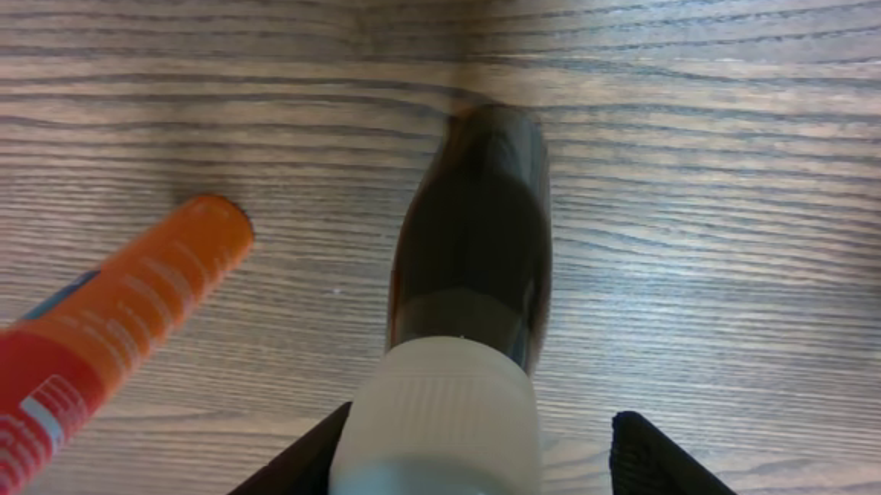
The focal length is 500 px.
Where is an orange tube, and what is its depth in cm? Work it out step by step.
Pixel: (113, 329)
Edges: (57, 295), (134, 369)
Apparent size = sqrt((134 - 57)^2 + (369 - 295)^2) = 107 px
True size: about 2.5 cm
Depth = focal length * true size / apparent size = 500 * 2.5 / 107 = 11.7 cm
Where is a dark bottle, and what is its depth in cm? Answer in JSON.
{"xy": [475, 239], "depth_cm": 9.2}
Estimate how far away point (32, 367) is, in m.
0.106
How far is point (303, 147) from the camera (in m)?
0.159
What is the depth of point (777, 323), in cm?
17.7
